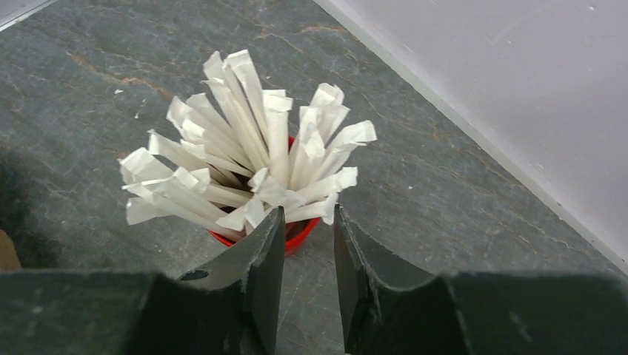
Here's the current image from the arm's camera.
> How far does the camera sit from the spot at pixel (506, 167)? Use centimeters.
45.4 cm
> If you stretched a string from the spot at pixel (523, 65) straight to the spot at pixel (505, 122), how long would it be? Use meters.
0.090 m
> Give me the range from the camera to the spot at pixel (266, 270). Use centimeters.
8.6 cm
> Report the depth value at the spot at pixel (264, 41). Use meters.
0.481 m
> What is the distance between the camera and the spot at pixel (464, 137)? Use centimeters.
46.3 cm
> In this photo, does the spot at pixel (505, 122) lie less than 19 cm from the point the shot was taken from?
no
